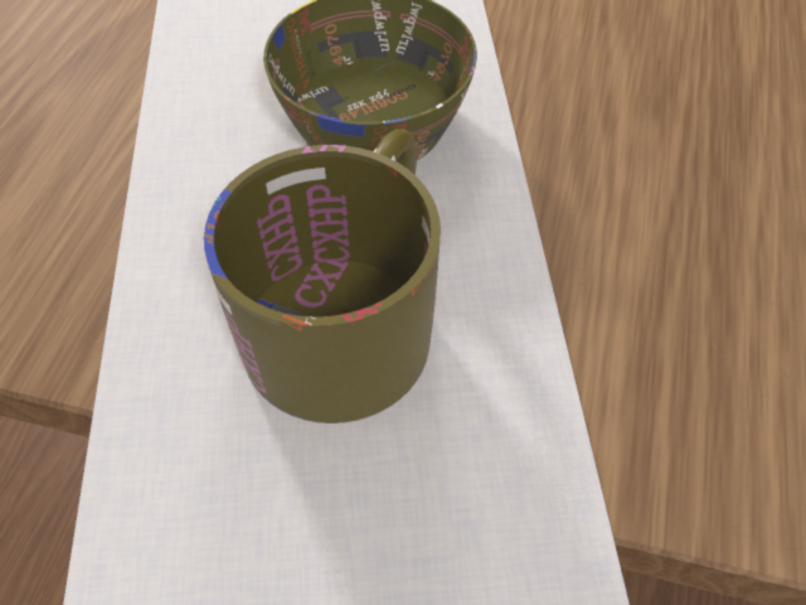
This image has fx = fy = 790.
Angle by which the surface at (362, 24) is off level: 73 degrees
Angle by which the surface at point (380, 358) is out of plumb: 1 degree
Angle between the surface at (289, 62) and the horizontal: 72 degrees
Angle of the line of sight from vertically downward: 35 degrees
